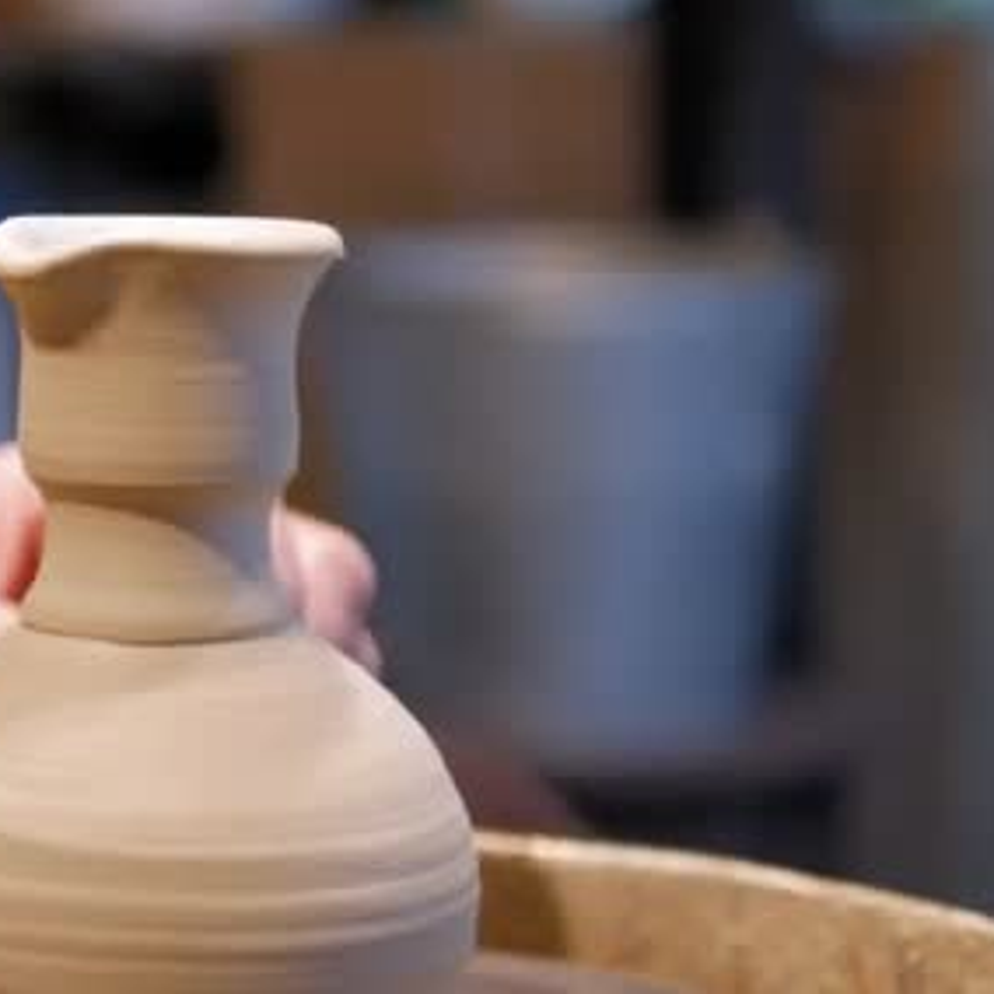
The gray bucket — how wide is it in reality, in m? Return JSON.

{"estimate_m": 0.28}

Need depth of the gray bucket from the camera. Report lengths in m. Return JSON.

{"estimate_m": 2.13}

